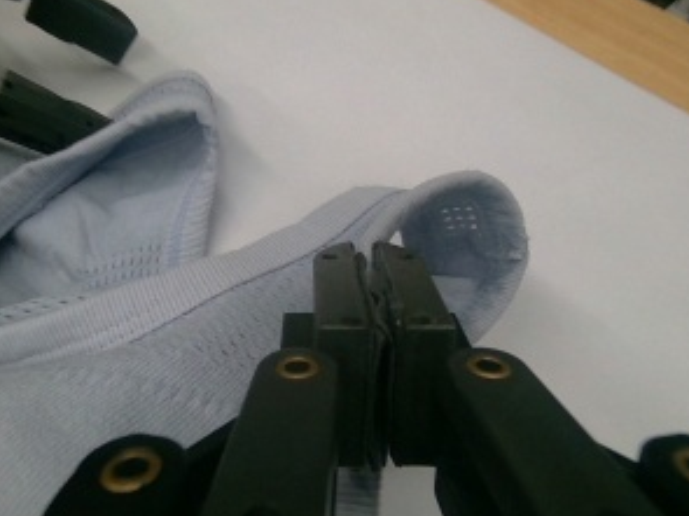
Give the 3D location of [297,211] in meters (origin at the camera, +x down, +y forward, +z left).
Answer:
(-0.018, 0.195, 0.018)

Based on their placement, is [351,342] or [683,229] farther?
[683,229]

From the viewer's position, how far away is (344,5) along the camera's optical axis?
0.845ft

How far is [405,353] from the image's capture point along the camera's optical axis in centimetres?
7.8

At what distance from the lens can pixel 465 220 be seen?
150mm

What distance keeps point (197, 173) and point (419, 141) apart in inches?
3.64

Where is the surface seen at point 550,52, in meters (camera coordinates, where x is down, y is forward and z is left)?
(-0.100, 0.249, -0.099)

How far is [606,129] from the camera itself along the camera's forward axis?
0.226 meters

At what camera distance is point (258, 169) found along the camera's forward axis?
0.203 metres

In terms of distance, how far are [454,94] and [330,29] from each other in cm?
7.1

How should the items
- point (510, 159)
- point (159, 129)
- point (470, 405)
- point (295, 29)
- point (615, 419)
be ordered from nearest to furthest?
1. point (470, 405)
2. point (615, 419)
3. point (159, 129)
4. point (510, 159)
5. point (295, 29)

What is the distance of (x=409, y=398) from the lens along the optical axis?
0.079 metres

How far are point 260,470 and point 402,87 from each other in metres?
0.207

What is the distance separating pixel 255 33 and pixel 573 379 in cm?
20.4

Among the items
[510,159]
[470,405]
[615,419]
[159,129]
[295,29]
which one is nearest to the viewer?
[470,405]

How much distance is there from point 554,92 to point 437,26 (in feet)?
0.216

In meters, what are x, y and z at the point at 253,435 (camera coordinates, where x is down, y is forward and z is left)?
(0.020, 0.057, 0.010)

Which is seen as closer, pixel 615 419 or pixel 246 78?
pixel 615 419

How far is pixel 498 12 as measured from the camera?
0.261 metres

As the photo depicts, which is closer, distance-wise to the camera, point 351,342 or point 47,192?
point 351,342

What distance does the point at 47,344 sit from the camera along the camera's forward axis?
0.455 ft

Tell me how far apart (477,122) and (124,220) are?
151 mm

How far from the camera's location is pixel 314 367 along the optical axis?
0.070 m
